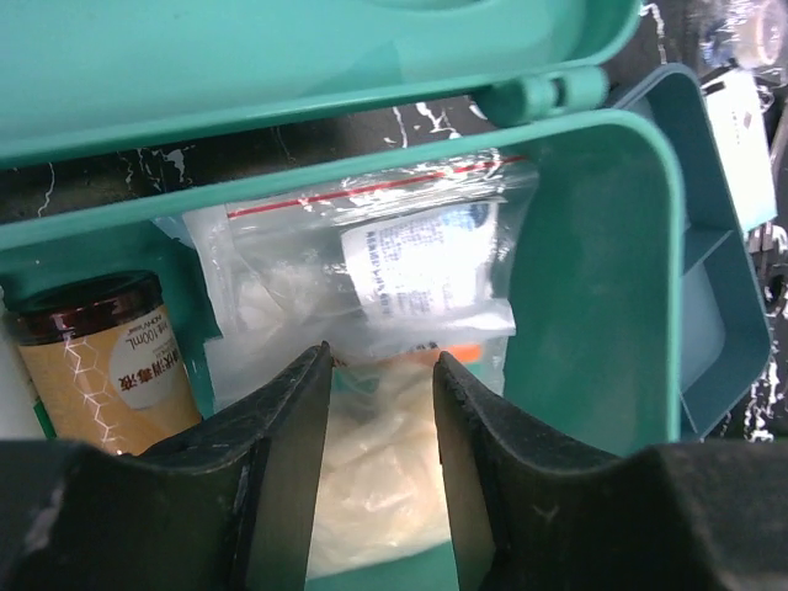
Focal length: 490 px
Should the hand be moved left or right to match up with the brown bottle @ [117, 371]? Answer in a sentence.
Relative to my fingers, the brown bottle @ [117, 371] is on my left.
The plastic bag @ [419, 259]: how far in front of the fingers, along the direction the hand points? Answer in mm. Answer in a sentence.
Moving straight along its axis, the tool tip reaches the level of the plastic bag @ [419, 259] after 15mm.
sideways move needed to align with the plastic bag @ [419, 259]? Answer in mm. Answer in a sentence.
Centering the tool tip on the plastic bag @ [419, 259] calls for a sideways translation of 11mm to the right.
